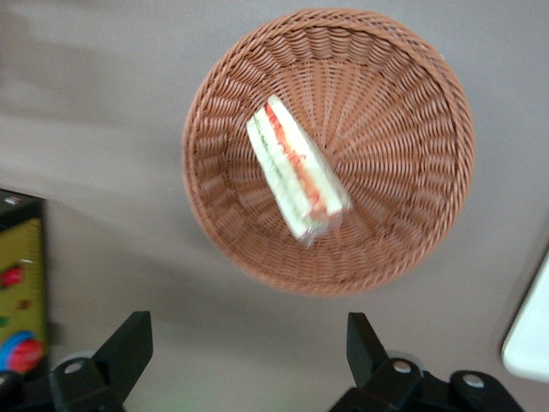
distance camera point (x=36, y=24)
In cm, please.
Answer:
37.1 cm.
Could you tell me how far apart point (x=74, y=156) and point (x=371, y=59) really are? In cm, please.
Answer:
37.0 cm.
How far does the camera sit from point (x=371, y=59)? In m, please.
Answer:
0.327 m.
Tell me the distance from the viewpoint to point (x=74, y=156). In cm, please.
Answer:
41.8 cm.
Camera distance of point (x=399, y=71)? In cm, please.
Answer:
32.3 cm.
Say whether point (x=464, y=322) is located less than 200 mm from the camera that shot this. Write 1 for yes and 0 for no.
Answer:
0
